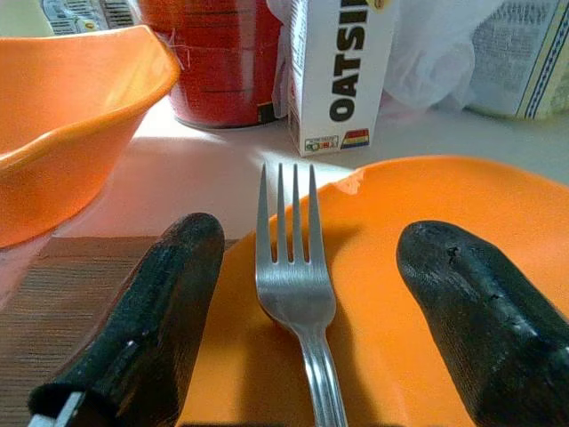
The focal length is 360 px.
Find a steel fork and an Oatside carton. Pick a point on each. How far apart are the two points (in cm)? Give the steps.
Steel fork: pixel (293, 284), depth ≈ 11.8 cm
Oatside carton: pixel (342, 71), depth ≈ 18.4 cm
Gap in the image plane ≈ 9.8 cm
Depth gap = 18.4 - 11.8 = 6.6 cm
Total distance = √(gap in the image plane² + depth gap²) = √(9.8² + 6.6²) = 11.8 cm
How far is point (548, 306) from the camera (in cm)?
6.3
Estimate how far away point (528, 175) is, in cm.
15.8
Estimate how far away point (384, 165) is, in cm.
16.2
